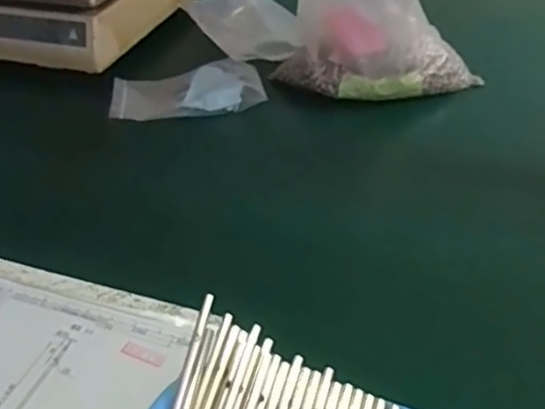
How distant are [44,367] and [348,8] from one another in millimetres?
462

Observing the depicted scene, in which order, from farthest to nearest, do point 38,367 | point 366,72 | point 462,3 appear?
point 462,3
point 366,72
point 38,367

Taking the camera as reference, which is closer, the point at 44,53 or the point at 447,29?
the point at 44,53

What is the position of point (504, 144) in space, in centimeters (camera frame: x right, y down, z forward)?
(25.9, -6.8, 73.0)

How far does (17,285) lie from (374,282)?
15.90 inches

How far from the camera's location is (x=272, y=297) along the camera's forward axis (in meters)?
0.761

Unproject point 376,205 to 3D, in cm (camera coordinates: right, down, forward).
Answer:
(12.0, 0.1, 75.1)

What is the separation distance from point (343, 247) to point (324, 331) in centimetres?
10.0

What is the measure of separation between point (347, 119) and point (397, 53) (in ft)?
0.315

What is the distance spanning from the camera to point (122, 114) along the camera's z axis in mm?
694

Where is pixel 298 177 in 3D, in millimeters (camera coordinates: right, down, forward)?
(30, -32, 752)

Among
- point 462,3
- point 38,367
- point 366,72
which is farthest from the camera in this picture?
point 462,3

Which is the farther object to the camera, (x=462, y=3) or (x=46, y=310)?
(x=462, y=3)

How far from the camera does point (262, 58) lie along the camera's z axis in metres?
0.794

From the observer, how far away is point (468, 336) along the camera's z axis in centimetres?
71.2

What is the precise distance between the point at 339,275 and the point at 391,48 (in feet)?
0.865

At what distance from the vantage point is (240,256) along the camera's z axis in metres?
0.778

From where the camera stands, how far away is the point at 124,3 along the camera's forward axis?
79.3 centimetres

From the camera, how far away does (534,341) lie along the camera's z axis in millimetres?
682

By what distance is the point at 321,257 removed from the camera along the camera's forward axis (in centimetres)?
75.7

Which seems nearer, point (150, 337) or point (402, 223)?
point (150, 337)

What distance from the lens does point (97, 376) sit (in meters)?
0.437

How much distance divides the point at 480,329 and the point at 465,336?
0.058 ft
